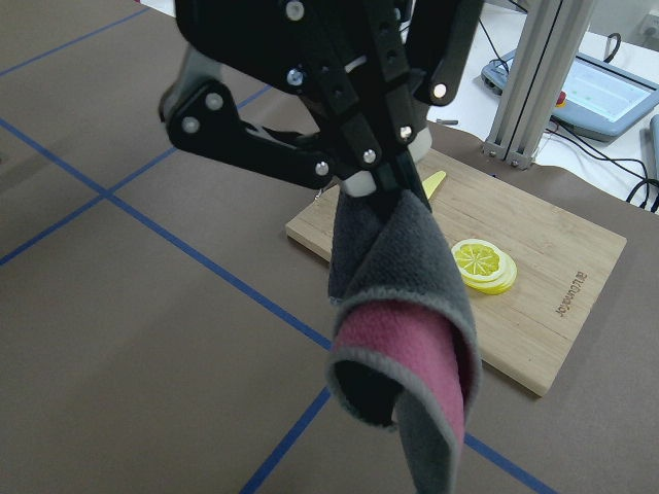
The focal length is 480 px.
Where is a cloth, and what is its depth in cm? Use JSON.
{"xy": [404, 357], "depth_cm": 16.1}
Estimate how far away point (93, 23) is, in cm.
94.7
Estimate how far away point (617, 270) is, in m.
0.546
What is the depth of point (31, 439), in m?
0.423
